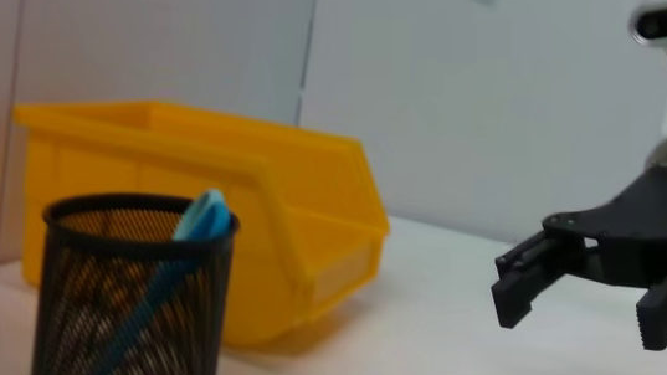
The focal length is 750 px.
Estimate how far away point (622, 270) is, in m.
0.372
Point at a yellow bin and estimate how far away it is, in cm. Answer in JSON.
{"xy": [299, 188], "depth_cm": 56.2}
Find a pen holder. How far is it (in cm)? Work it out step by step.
Position in the image: (108, 247)
Endpoints: (40, 303), (222, 318)
Apparent span = sqrt((222 - 40)^2 + (318 - 303)^2) = 183 px
Actual span ≈ 7.5 cm
Depth = focal length * actual span / apparent span = 750 * 7.5 / 183 = 30.7 cm
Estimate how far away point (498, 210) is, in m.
0.832
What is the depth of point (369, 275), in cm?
52.8
